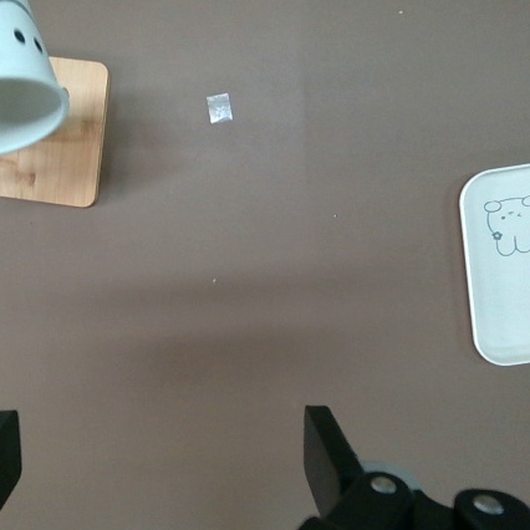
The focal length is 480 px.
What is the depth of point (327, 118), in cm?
52.7
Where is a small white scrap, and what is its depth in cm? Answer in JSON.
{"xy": [220, 112], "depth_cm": 53.3}
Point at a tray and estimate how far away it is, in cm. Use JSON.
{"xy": [524, 213], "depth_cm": 52.3}
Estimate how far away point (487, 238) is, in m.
0.527
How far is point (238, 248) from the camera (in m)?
0.547
